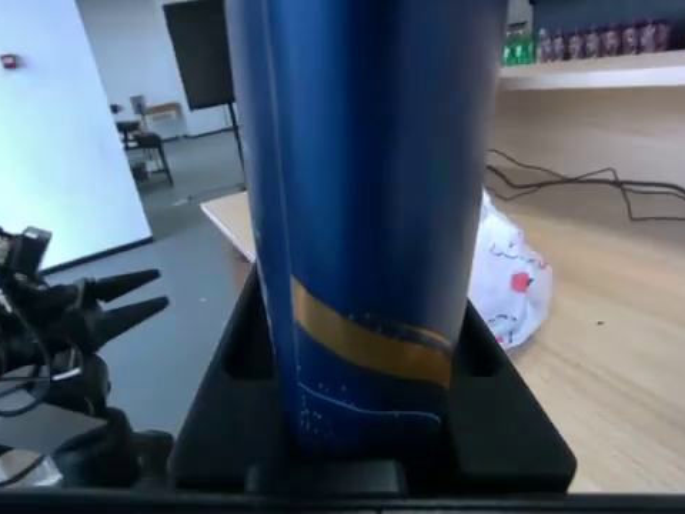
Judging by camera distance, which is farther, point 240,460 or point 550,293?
point 550,293

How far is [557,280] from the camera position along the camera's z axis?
480 millimetres

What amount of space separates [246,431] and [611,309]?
0.431 m

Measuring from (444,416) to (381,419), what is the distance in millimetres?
13

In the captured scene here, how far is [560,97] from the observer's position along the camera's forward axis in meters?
0.704

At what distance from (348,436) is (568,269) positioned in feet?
1.603

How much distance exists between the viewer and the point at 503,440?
0.228ft

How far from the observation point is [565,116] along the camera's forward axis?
70.9 cm

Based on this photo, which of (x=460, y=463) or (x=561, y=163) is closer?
(x=460, y=463)

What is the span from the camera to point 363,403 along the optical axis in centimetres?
6.3

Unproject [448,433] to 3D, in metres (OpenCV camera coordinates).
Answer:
(0.016, 0.026, 0.070)

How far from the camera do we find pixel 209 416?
69mm

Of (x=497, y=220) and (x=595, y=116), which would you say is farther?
(x=595, y=116)

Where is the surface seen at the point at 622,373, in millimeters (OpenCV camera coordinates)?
(199, 83, 344)

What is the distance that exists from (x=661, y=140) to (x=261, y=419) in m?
0.695

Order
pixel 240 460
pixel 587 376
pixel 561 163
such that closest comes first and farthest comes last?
pixel 240 460
pixel 587 376
pixel 561 163

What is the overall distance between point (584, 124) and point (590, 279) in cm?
31.9

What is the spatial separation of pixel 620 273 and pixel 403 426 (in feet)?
1.584

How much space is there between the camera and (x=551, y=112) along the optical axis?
72.5cm

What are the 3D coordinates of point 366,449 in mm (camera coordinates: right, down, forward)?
(3, 27, 67)

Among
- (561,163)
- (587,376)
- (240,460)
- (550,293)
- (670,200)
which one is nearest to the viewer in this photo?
(240,460)

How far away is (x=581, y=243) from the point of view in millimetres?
543

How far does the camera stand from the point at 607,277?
0.468 meters
